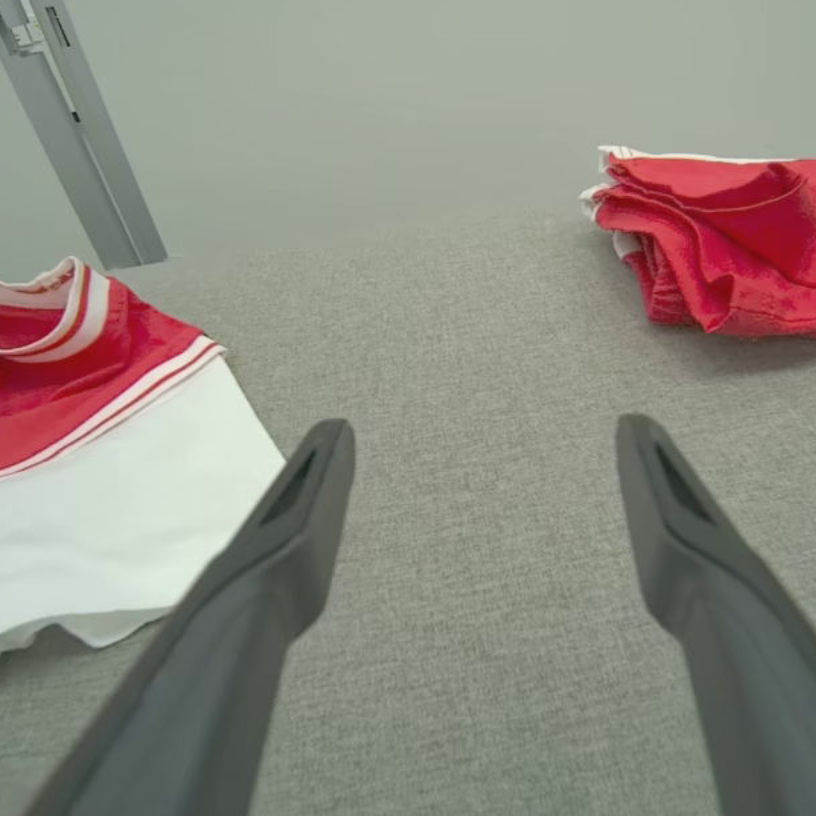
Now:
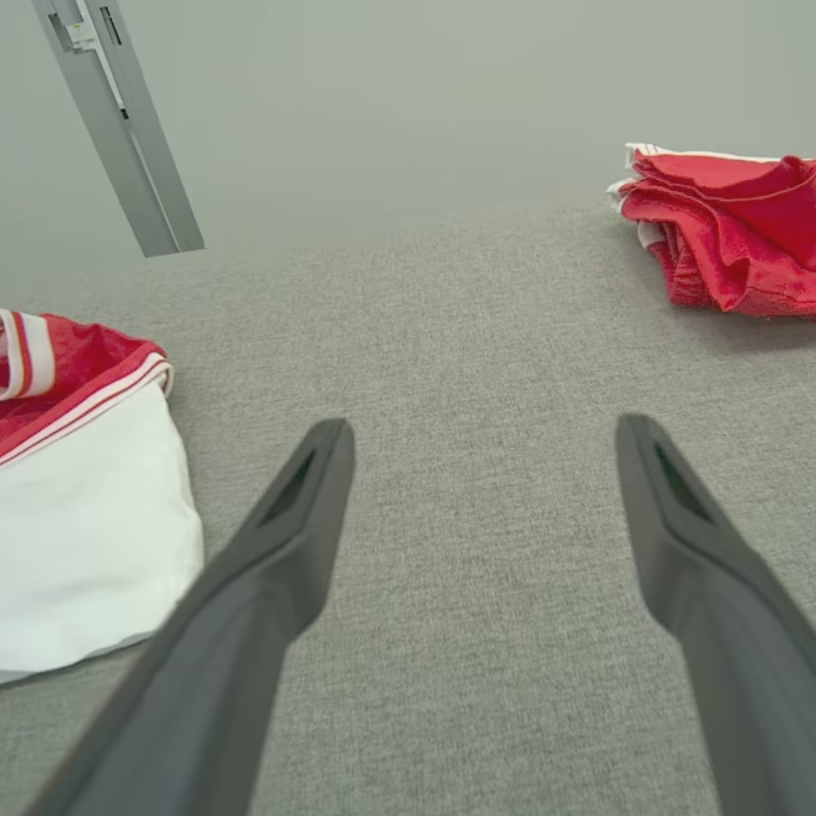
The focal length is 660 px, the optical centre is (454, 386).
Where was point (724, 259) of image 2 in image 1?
[706, 275]
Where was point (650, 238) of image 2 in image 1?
[626, 247]
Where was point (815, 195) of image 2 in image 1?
[802, 205]
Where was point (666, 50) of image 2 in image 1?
[639, 44]
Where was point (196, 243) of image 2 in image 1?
[158, 254]
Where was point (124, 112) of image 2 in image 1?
[76, 116]
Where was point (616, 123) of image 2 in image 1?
[590, 120]
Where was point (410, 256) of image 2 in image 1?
[372, 270]
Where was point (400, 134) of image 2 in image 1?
[368, 134]
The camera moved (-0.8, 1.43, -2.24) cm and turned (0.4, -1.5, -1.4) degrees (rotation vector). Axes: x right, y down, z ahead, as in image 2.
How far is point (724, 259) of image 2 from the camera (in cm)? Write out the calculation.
Match in image 1: (706, 275)
Lens distortion: small
With the camera's turn undone = (706, 275) rotated by (-0.4, 1.5, 1.4) degrees = (728, 285)
Parallax in y = 285 − 259 = 26 px
Pixels from centre = 285 − 386 = -101 px
Depth = (focal length × move down − pixels from centre × move ahead) / parallax = (660 × 1.43 − (-101) × (-2.24)) / 26 = (943.8 − 226.24) / 26 = 717.56 / 26 = 27.6 cm
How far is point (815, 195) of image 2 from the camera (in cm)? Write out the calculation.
Match in image 1: (802, 205)
Lens distortion: small
With the camera's turn undone = (802, 205) rotated by (-0.4, 1.5, 1.4) degrees = (828, 216)
Parallax in y = 216 − 195 = 21 px
Pixels from centre = 216 − 386 = -170 px
Depth = (focal length × move down − pixels from centre × move ahead) / parallax = (660 × 1.43 − (-170) × (-2.24)) / 21 = (943.8 − 380.8) / 21 = 563 / 21 = 26.8 cm
